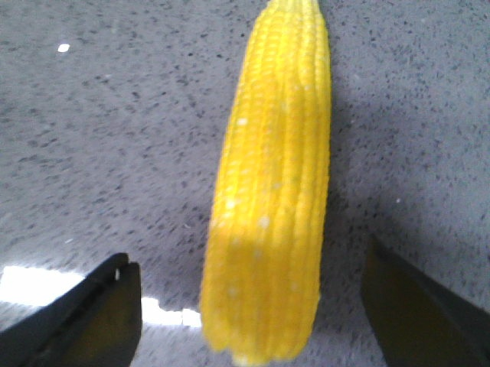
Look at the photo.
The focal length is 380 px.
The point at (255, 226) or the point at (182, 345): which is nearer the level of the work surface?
point at (182, 345)

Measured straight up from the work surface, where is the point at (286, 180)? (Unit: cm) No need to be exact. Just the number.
4

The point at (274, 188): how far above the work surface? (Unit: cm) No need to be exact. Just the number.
5

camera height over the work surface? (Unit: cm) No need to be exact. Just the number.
20

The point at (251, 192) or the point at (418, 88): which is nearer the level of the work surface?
point at (418, 88)

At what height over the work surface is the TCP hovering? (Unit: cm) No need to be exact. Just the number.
8

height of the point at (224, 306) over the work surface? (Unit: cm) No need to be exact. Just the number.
4

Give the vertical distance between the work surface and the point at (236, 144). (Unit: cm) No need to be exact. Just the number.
4

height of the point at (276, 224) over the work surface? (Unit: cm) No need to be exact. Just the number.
5

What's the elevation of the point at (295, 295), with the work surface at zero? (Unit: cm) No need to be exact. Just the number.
4

